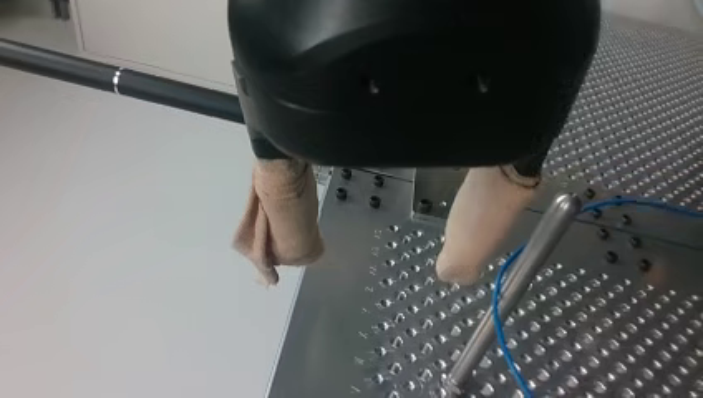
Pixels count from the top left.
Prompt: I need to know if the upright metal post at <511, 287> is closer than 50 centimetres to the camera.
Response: Yes.

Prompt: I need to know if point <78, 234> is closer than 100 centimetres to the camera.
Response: No.

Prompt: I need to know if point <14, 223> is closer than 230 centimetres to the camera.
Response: Yes.

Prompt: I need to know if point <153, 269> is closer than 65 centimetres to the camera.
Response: No.

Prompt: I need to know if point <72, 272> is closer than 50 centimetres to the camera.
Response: No.

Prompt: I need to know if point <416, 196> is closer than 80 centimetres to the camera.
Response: Yes.

